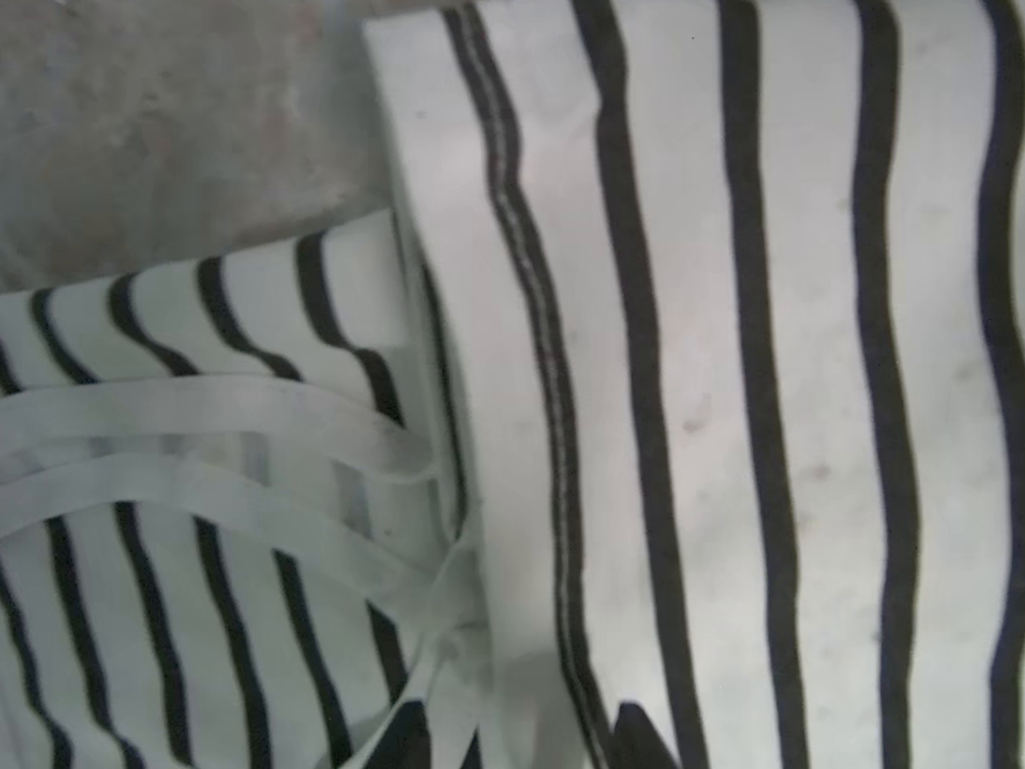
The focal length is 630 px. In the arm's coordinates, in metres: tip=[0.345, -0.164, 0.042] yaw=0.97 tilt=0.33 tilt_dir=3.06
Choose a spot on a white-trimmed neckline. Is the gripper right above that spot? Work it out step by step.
White-trimmed neckline: pixel (98, 416)
Where the gripper would land: (540, 623)
Offset right in the picture ≈ -0.091 m
Offset up in the picture ≈ 0.034 m
Picture right, in the arm's axes = (cos(yaw), sin(yaw)) = (cos(0.97), sin(0.97)) = (0.565, 0.825)
Picture up, in the arm's axes = (-sin(yaw), cos(yaw)) = (-0.825, 0.565)
Move = offset right · picture right + offset up · picture up = -0.091 · (0.565, 0.825) + 0.034 · (-0.825, 0.565) = (-0.079, -0.056) m
New position = tip + move = (0.345, -0.164) + (-0.079, -0.056) = (0.266, -0.220) m
Distance to move = √((-0.079)² + (-0.056)²) = 0.097 m
Lined up (within 0.02 m)? 0.097 ≥ 0.02, so no
